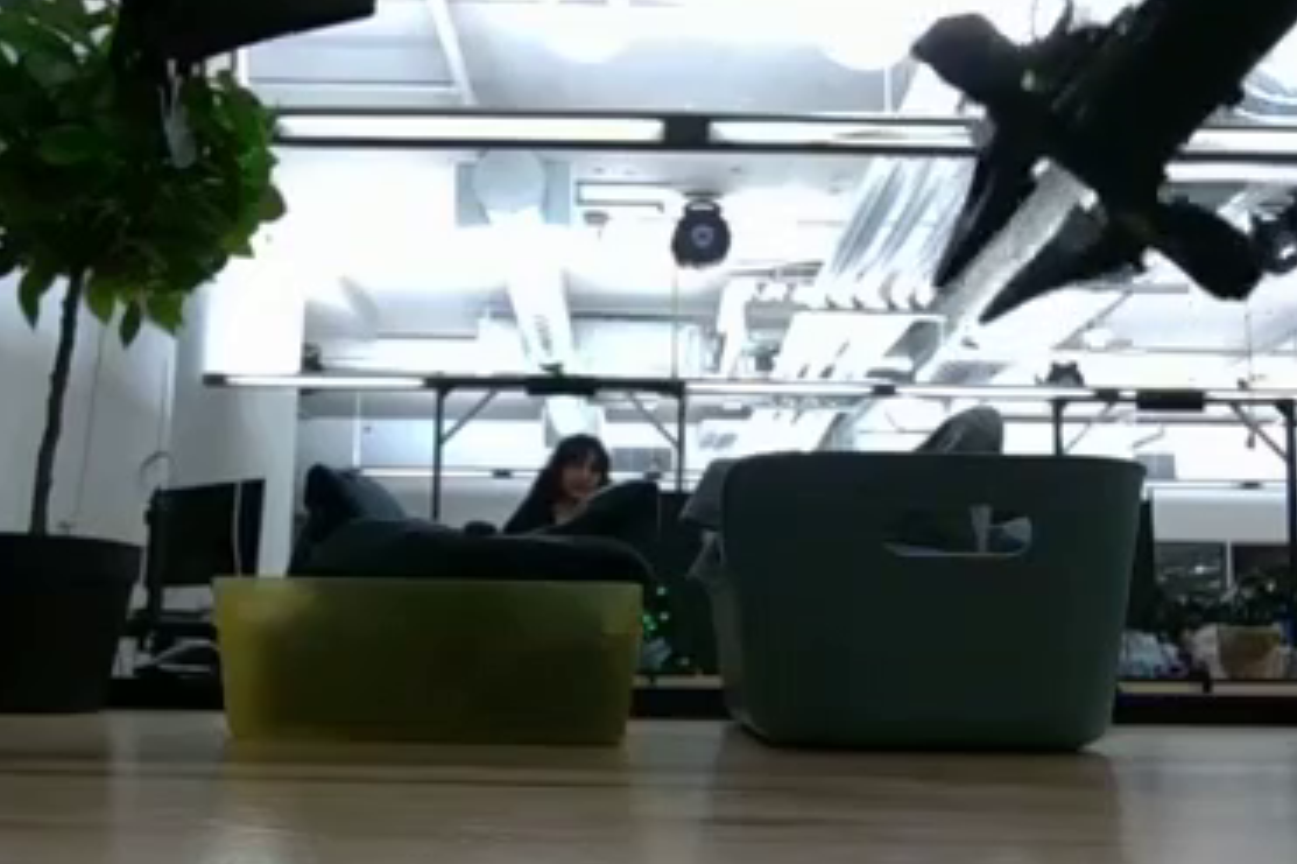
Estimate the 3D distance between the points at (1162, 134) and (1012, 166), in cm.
6.3
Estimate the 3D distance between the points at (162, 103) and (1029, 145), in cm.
36.8
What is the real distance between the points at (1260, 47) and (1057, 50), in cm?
9.4
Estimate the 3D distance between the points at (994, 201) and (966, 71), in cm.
6.1
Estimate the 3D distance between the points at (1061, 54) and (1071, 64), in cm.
1.6
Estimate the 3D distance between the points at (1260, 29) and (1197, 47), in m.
0.025
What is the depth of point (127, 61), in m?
0.442
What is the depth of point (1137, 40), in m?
0.485
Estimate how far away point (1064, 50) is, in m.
0.538
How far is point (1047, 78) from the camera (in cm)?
56.0
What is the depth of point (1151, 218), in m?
0.534
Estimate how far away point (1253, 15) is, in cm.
46.4
